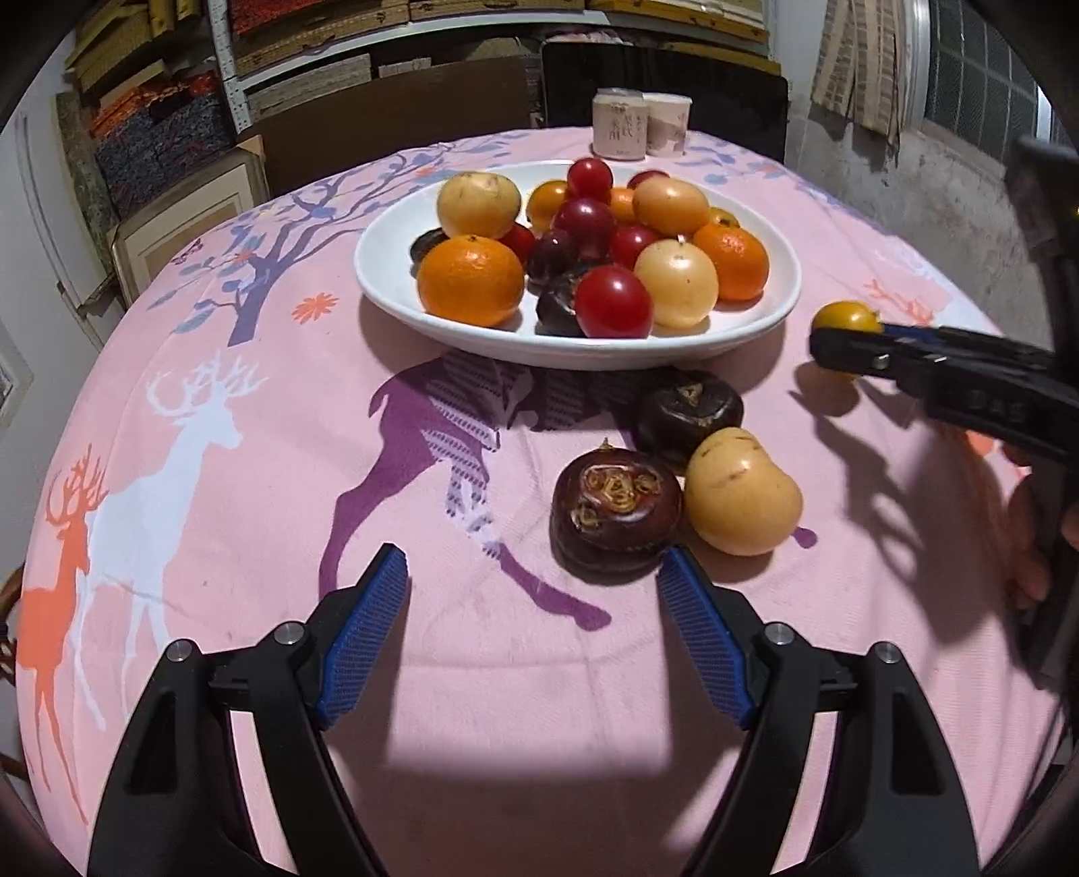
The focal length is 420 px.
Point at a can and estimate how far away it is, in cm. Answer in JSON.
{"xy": [620, 110], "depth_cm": 34.6}
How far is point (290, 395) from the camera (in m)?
0.18
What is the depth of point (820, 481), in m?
0.14
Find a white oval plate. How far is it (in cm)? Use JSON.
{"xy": [384, 266], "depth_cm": 20.5}
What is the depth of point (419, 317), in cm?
14.7
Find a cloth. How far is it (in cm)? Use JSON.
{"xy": [260, 428], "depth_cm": 17.1}
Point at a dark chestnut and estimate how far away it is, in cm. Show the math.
Position in the image: (616, 510)
Edges: (553, 495), (674, 533)
Span in the image = sqrt((674 - 553)**2 + (533 - 495)**2) = 127 px
Actual span ~ 3.8 cm
Distance from the camera = focal length * actual span / span in the image = 420 * 3.8 / 127 = 12.6 cm
